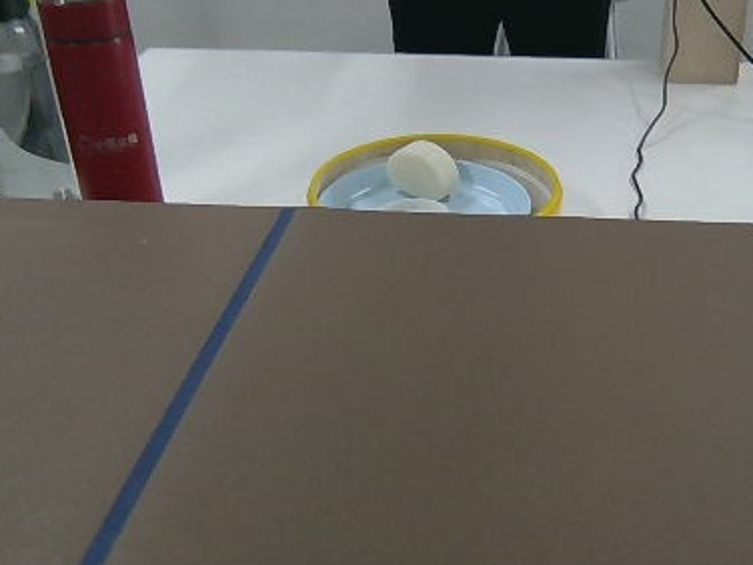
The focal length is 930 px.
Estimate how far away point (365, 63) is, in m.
1.286
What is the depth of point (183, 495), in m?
0.421
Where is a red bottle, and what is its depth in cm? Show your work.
Pixel: (83, 15)
Edges: (60, 104), (140, 87)
Apparent size = sqrt((140 - 60)^2 + (104 - 87)^2) = 82 px
Physical size ≈ 6.1 cm
Distance from the camera = focal length * physical size / apparent size = 930 * 6.1 / 82 = 69.2 cm
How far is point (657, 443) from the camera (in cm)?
45.4
